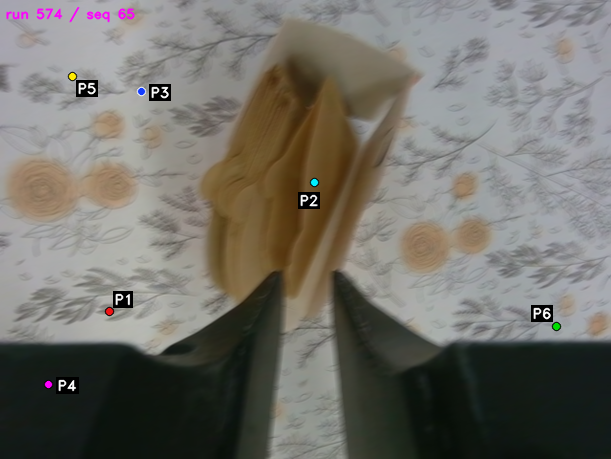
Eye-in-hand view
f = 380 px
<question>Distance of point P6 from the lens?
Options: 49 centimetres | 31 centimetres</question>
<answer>31 centimetres</answer>
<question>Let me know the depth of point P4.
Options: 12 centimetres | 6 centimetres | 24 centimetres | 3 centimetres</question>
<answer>3 centimetres</answer>
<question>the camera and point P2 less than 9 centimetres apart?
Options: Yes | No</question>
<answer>No</answer>
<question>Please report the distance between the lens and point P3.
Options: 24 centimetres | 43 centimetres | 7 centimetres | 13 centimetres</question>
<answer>24 centimetres</answer>
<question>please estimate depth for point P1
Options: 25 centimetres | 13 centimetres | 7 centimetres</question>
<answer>25 centimetres</answer>
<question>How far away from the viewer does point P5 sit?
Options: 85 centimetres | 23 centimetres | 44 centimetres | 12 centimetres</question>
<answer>23 centimetres</answer>
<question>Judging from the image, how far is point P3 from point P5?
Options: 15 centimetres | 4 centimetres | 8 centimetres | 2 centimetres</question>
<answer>4 centimetres</answer>
